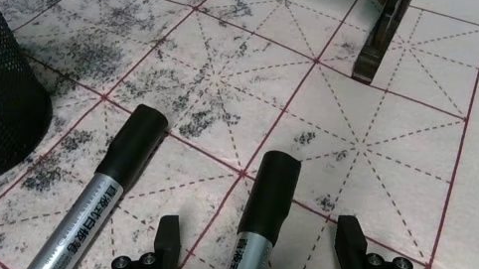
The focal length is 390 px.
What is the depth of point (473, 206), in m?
0.202
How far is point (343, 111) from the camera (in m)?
0.243
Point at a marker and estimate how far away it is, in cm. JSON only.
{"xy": [133, 146], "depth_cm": 20.7}
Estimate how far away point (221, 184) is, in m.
0.210
